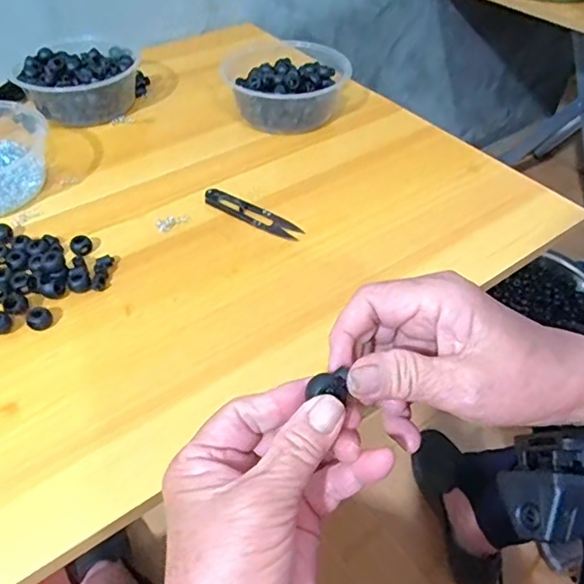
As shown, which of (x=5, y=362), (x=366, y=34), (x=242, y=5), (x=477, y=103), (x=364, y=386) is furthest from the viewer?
(x=477, y=103)

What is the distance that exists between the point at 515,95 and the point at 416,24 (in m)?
0.391

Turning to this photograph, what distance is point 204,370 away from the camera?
0.366 m

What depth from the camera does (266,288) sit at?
1.384 ft

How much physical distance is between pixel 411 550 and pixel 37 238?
0.623 m

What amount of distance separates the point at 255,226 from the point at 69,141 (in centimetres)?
24.1

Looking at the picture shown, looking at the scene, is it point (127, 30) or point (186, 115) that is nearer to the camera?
point (186, 115)

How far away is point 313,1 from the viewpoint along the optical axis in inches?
32.12

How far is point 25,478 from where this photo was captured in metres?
0.313

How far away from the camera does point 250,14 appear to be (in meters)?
0.773

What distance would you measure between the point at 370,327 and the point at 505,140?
1.227m

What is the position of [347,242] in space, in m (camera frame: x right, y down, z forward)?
(0.048, -0.043, 0.456)

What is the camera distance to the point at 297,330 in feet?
1.295

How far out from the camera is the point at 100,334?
15.20 inches

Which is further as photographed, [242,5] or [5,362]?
[242,5]

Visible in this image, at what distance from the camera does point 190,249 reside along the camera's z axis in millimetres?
447

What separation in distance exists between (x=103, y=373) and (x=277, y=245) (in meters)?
0.176

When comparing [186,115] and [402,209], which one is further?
[186,115]

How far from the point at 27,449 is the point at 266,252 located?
0.228 m

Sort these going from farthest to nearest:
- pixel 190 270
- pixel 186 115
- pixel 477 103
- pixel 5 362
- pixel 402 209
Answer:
1. pixel 477 103
2. pixel 186 115
3. pixel 402 209
4. pixel 190 270
5. pixel 5 362

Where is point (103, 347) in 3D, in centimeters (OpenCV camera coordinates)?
(-13.6, 4.0, 37.8)

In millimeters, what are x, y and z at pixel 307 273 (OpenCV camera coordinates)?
(13, -15, 434)

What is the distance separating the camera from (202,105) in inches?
24.17
